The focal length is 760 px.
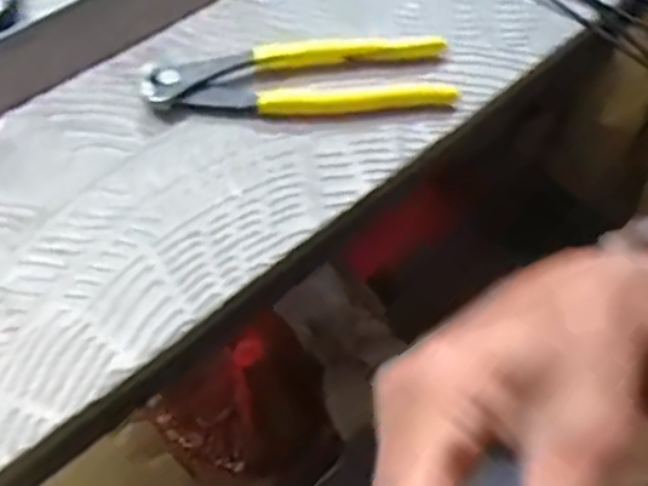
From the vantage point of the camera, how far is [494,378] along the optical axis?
203 millimetres

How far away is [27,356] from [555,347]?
0.232 meters

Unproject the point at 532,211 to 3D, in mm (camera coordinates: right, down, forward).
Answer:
(274, -41, 1027)

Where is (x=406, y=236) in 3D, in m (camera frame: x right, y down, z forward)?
(0.125, -0.009, 1.172)

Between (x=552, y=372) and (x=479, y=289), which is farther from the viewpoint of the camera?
(x=479, y=289)

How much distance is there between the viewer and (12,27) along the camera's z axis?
0.456 metres

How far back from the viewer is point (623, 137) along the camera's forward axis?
99.1cm

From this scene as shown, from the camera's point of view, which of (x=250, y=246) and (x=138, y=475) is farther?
(x=138, y=475)

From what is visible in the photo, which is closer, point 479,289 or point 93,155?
point 93,155

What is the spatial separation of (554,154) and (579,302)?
0.864m

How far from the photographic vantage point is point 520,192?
3.332ft

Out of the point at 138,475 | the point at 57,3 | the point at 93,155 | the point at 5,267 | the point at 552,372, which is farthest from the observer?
the point at 138,475

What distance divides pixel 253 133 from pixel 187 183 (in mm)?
47

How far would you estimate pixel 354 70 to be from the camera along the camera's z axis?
1.388 feet

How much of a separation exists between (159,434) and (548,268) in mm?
831

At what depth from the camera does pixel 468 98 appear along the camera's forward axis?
16.64 inches

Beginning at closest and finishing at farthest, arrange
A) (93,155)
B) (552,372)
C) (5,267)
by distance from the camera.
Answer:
1. (552,372)
2. (5,267)
3. (93,155)

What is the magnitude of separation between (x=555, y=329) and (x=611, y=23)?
0.984 ft

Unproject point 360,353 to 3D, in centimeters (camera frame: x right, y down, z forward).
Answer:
(4.8, 14.7, 101.2)

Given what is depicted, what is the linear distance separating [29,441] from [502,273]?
0.904m

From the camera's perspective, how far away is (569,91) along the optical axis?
0.971 meters

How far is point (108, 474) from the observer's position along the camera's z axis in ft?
3.165

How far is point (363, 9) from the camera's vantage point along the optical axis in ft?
1.547
